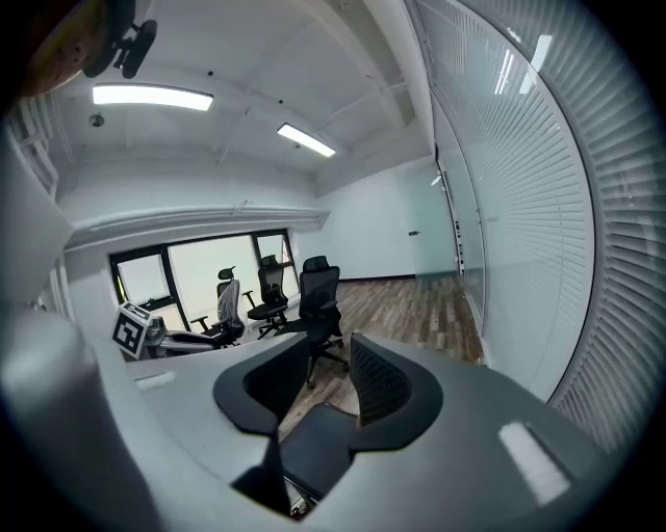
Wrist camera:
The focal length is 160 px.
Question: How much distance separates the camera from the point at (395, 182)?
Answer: 3131 mm

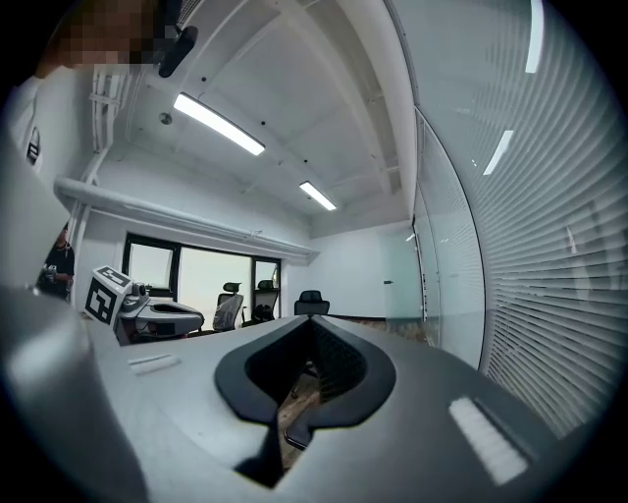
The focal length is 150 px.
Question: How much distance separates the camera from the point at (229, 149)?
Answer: 2200 mm

